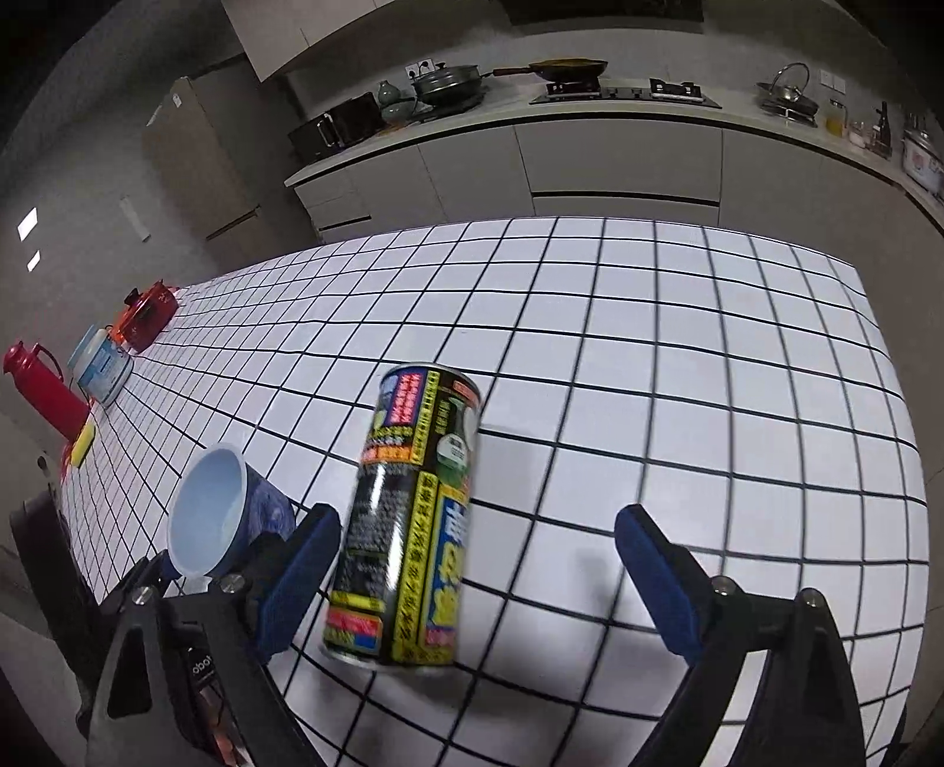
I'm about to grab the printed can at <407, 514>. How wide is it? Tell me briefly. About 4.8cm, judging by the image.
